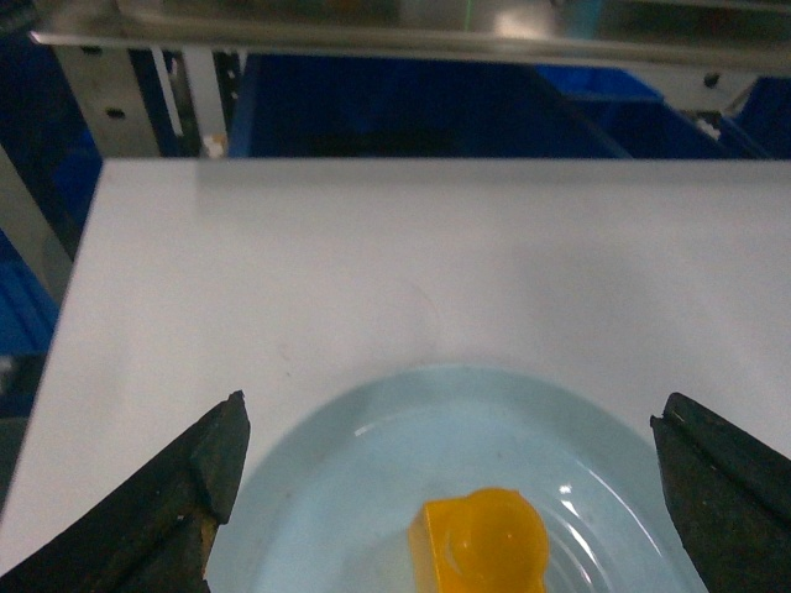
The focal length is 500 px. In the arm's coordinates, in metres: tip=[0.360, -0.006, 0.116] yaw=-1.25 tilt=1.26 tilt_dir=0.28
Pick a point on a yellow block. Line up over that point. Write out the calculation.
Yellow block: at (481, 544)
Spot straight below the gripper: (414, 518)
Error right in the picture ≈ 0.014 m
Error up in the picture ≈ -0.011 m
Picture right, in the arm's axes = (cos(yaw), sin(yaw)) = (cos(-1.25), sin(-1.25)) = (0.315, -0.949)
Picture up, in the arm's axes = (-sin(yaw), cos(yaw)) = (0.949, 0.315)
Move = error right * picture right + error up * picture up = 0.014 * (0.315, -0.949) + (-0.011) * (0.949, 0.315) = (-0.006, -0.017) m
Target = tip + move = (0.360, -0.006) + (-0.006, -0.017) = (0.354, -0.023) m
Length of the move = sqrt((-0.006)^2 + (-0.017)^2) = 0.018 m
Lined up before moving (within 0.02 m)? 0.018 < 0.02, so yes
